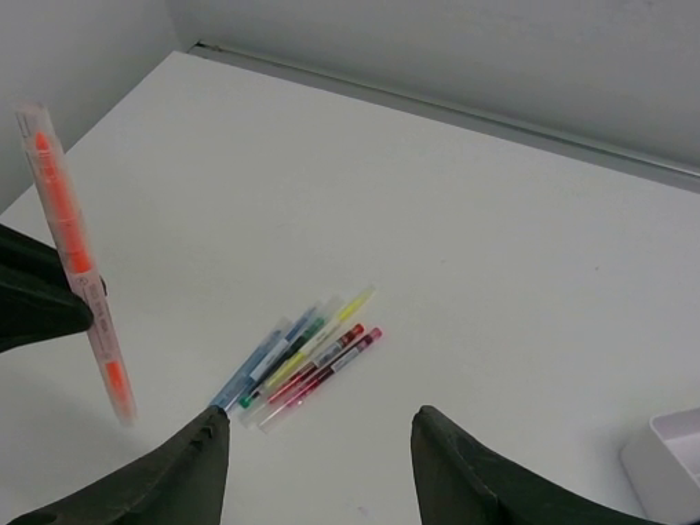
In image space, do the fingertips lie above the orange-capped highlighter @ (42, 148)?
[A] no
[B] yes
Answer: [A] no
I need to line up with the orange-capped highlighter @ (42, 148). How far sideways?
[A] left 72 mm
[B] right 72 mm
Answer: [A] left 72 mm
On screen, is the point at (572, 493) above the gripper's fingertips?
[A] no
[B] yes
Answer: [A] no
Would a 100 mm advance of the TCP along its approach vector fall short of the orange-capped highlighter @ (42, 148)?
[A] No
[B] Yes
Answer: [A] No
